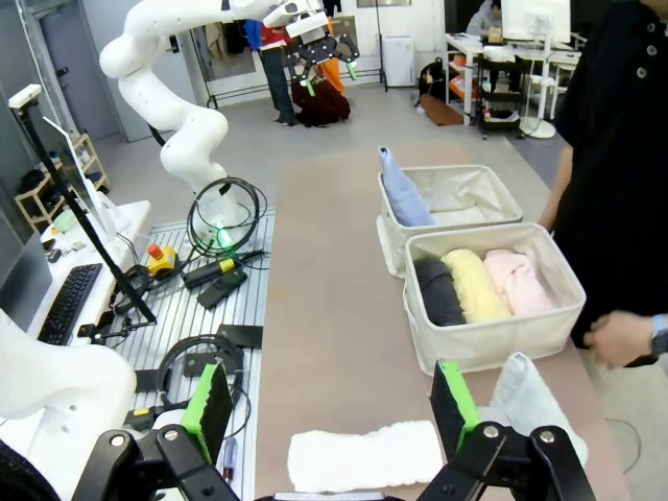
- true distance the pale teal cone located at x=526, y=402 to the white roll located at x=365, y=457: 0.23 m.
- the pale teal cone located at x=526, y=402 camera range: 0.41 m.
- the white roll located at x=365, y=457 distance from lens: 0.47 m.
- extra depth of pixel x=359, y=94 over pixel x=483, y=90: 1.32 m.
- camera depth of the lavender-blue cone towel located at x=402, y=192: 0.79 m.
- farther one between pixel x=86, y=19 and pixel x=179, y=26: Pixel x=86, y=19.
- pixel x=18, y=214 range from camera: 2.20 m.
- distance the lavender-blue cone towel located at x=402, y=192 to pixel x=86, y=19: 4.27 m.
